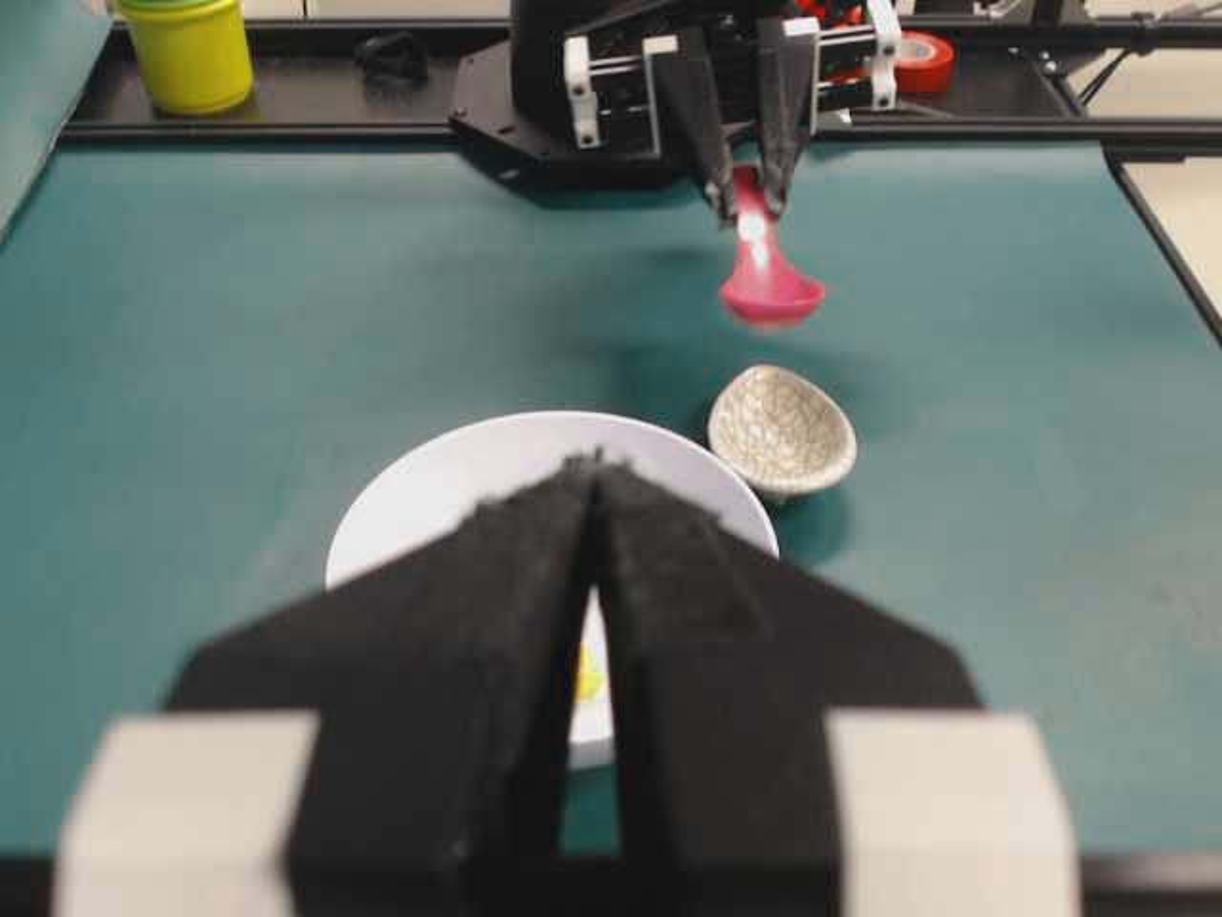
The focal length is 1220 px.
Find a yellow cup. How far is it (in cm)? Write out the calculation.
Position in the image: (188, 48)
Opposite edges: (138, 58), (251, 58)
Span in pixels = 251 - 138 = 113 px
Physical span ≈ 6.5 cm
Depth = focal length · physical span / span in pixels = 1220 · 6.5 / 113 = 70.2 cm
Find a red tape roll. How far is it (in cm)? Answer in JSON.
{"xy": [930, 58], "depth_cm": 76.3}
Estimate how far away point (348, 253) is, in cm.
62.2
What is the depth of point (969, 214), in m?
0.644
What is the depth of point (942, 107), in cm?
74.3
